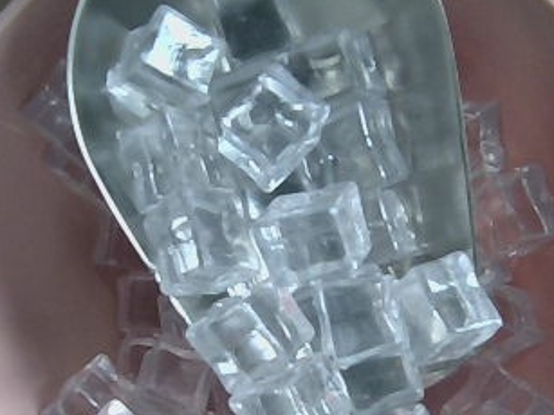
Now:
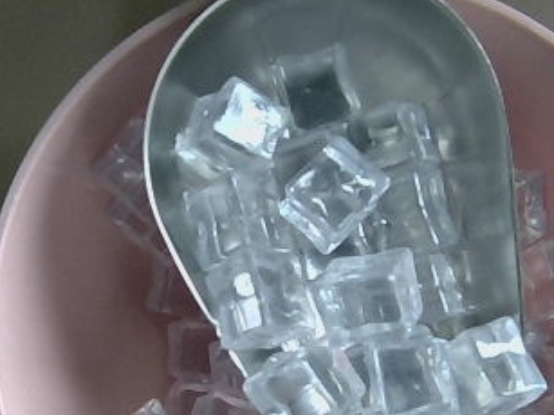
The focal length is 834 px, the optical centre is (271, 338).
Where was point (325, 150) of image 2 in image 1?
[261, 80]
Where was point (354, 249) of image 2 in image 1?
[299, 187]
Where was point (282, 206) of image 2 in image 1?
[220, 143]
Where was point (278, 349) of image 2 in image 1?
[224, 294]
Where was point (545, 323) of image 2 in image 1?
[505, 262]
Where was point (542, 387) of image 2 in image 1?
[496, 322]
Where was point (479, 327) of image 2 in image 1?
[430, 263]
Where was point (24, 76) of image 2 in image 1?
out of view
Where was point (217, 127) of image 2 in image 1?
[146, 59]
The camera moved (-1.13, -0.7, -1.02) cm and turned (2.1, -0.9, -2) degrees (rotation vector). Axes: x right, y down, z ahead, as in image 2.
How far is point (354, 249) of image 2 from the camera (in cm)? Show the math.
In image 1: (299, 187)
Lens distortion: small
Without the rotation = (299, 187) rotated by (-2.1, 0.9, 2) degrees = (317, 220)
Disparity in x = 317 − 354 = -37 px
Pixels from centre = 317 − 271 = 46 px
Depth = (focal length × move right − pixels from centre × move ahead) / disparity = (834 × (-1.13) − 46 × (-1.02)) / (-37) = (-942.42 − (-46.92)) / (-37) = -895.5 / (-37) = 24.2 cm
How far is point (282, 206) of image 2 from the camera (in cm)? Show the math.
In image 1: (220, 143)
Lens distortion: small
Without the rotation = (220, 143) rotated by (-2.1, 0.9, 2) degrees = (240, 174)
Disparity in x = 240 − 282 = -42 px
Pixels from centre = 240 − 271 = -31 px
Depth = (focal length × move right − pixels from centre × move ahead) / disparity = (834 × (-1.13) − (-31) × (-1.02)) / (-42) = (-942.42 − 31.62) / (-42) = -974.04 / (-42) = 23.2 cm
